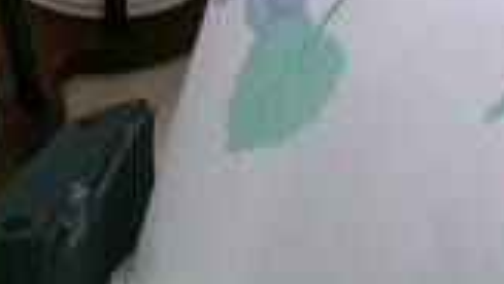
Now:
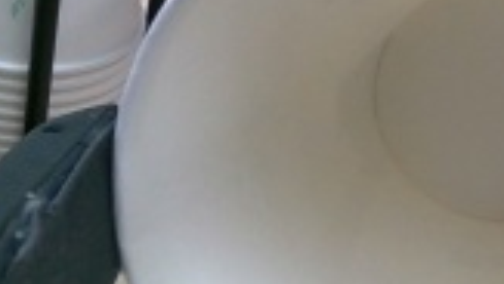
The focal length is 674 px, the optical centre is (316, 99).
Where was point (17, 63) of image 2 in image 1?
out of view
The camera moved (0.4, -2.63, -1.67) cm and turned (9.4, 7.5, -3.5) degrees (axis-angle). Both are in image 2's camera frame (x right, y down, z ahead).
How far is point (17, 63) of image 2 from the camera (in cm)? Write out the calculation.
In image 1: out of view, so can't triangulate
Depth ≈ 19.4 cm
